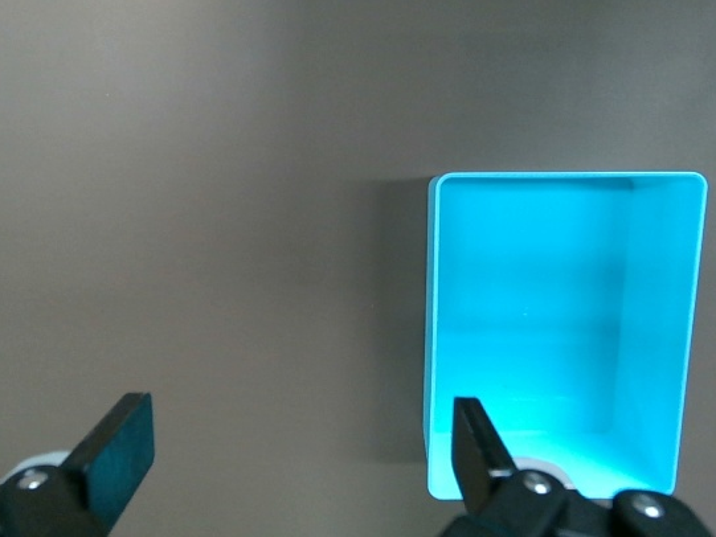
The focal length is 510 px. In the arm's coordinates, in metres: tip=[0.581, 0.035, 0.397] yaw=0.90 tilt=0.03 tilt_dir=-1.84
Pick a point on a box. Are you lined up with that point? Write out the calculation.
Box: pixel (433, 299)
Spot straight below the gripper: (336, 230)
Gap right in the picture ≈ 0.095 m
Gap up in the picture ≈ -0.059 m
Picture right, in the arm's axes = (cos(yaw), sin(yaw)) = (cos(0.90), sin(0.90)) = (0.622, 0.783)
Picture up, in the arm's axes = (-sin(yaw), cos(yaw)) = (-0.783, 0.622)
Move = gap right · picture right + gap up · picture up = 0.095 · (0.622, 0.783) + (-0.059) · (-0.783, 0.622) = (0.105, 0.038) m
Goal = tip + move = (0.581, 0.035) + (0.105, 0.038) = (0.686, 0.073) m
Distance to move = √(0.105² + 0.038²) = 0.112 m
Lined up (within 0.02 m)? 0.112 ≥ 0.02, so no
